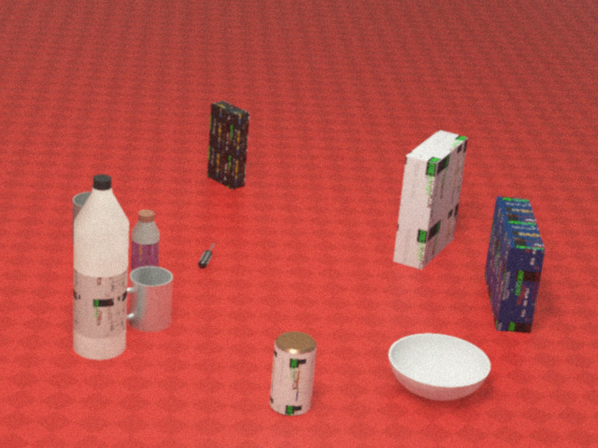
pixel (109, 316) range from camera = 215 cm
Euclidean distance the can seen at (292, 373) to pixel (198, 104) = 142 cm
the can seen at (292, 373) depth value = 203 cm
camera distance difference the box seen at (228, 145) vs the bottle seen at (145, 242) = 42 cm
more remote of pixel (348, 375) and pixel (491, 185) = pixel (491, 185)
